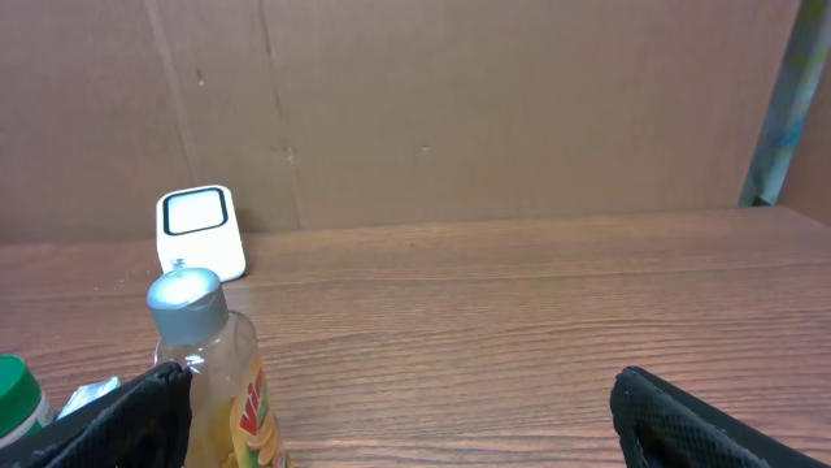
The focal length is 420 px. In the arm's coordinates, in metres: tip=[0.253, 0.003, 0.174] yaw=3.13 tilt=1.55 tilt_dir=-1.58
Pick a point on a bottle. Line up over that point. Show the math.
Bottle: pixel (209, 337)
Going straight down, the gripper lands: below the picture
Gap right in the picture ≈ -0.094 m
Gap up in the picture ≈ 0.079 m
Picture right, in the arm's axes = (cos(yaw), sin(yaw)) = (cos(3.13), sin(3.13)) = (-1.000, 0.012)
Picture up, in the arm's axes = (-sin(yaw), cos(yaw)) = (-0.012, -1.000)
Move = gap right × picture right + gap up × picture up = -0.094 × (-1.000, 0.012) + 0.079 × (-0.012, -1.000) = (0.093, -0.080) m
Target = tip + move = (0.253, 0.003) + (0.093, -0.080) = (0.346, -0.077) m
Length of the move = √(0.093² + (-0.080)²) = 0.123 m
Lined up already (within 0.02 m)? 0.123 ≥ 0.02, so no
